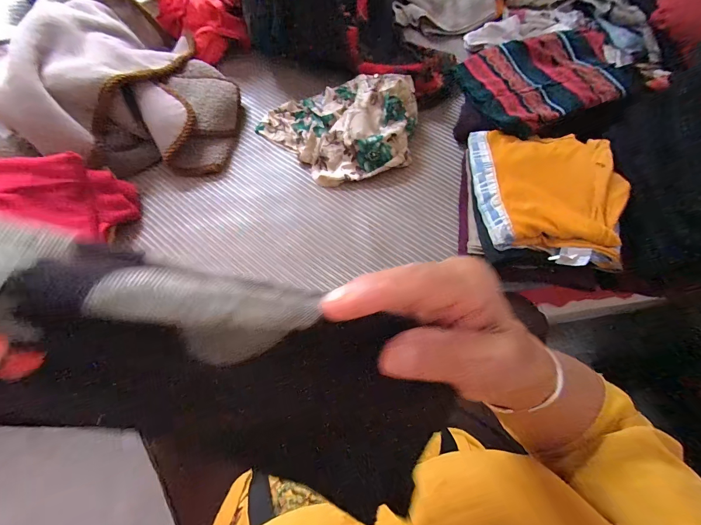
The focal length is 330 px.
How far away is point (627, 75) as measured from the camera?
21.04 inches

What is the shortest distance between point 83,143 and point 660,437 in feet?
2.693

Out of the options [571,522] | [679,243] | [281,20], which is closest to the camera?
[571,522]

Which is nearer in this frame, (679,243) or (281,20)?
(679,243)

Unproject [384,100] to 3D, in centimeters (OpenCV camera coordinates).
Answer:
(6.1, -29.3, 59.0)

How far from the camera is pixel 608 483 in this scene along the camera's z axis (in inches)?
8.91

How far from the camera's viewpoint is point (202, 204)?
598 millimetres

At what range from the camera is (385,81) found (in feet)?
1.958

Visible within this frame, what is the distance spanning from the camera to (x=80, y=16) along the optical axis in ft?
1.935

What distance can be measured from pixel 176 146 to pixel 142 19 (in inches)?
14.37

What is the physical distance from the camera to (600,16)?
2.209ft

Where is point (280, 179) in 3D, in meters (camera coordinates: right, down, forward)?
(-0.134, -0.158, 0.619)

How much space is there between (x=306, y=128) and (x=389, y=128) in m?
0.157

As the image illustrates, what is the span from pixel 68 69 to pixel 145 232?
0.286 m

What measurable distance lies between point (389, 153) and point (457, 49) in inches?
13.09

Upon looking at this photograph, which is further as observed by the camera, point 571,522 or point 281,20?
point 281,20

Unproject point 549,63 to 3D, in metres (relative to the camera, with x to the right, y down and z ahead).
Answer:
(0.367, -0.366, 0.600)

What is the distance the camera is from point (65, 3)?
23.20 inches

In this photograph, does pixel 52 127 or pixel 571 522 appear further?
pixel 52 127

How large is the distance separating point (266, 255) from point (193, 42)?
1.643 feet

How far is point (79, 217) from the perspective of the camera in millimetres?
486

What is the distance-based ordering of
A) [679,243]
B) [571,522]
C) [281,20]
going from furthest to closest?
[281,20] → [679,243] → [571,522]

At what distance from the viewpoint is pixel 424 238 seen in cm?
57.3
